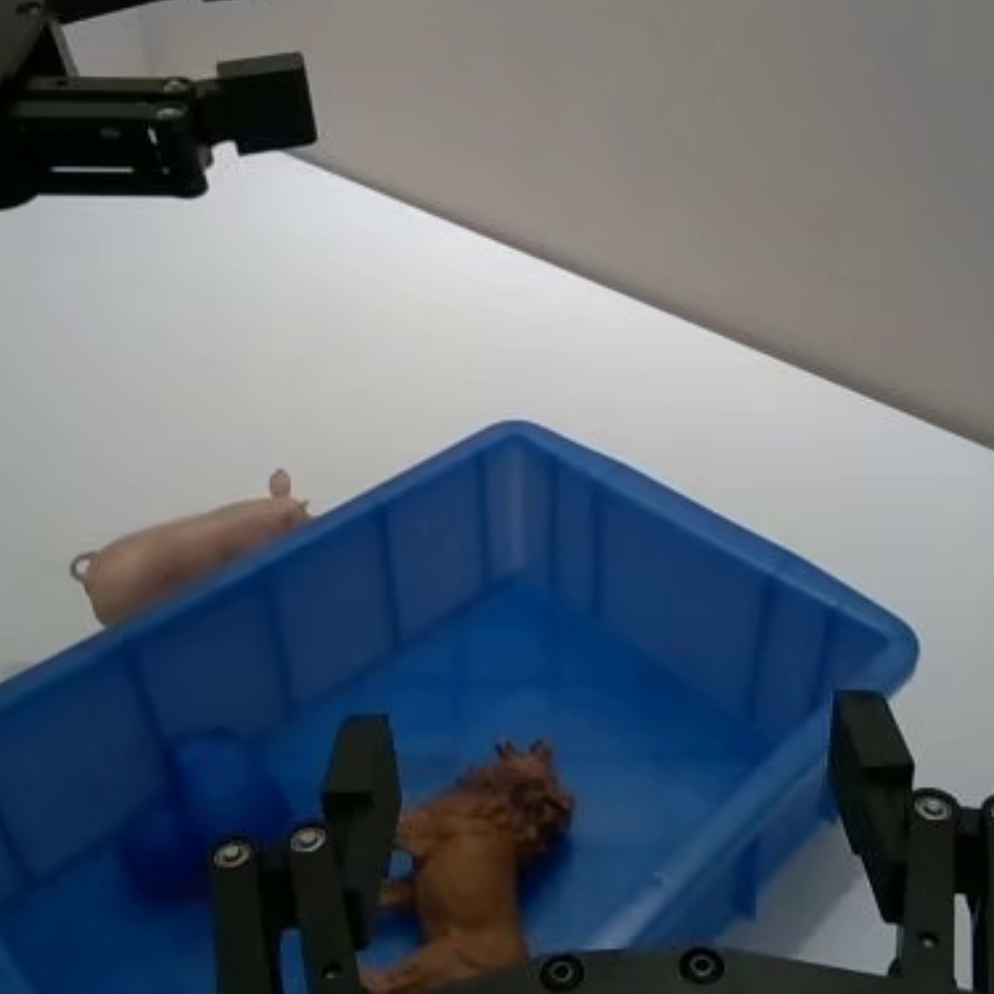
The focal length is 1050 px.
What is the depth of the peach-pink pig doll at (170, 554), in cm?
37.4
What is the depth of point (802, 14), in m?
0.51
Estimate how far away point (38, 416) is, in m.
0.54
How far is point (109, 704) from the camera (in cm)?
30.8
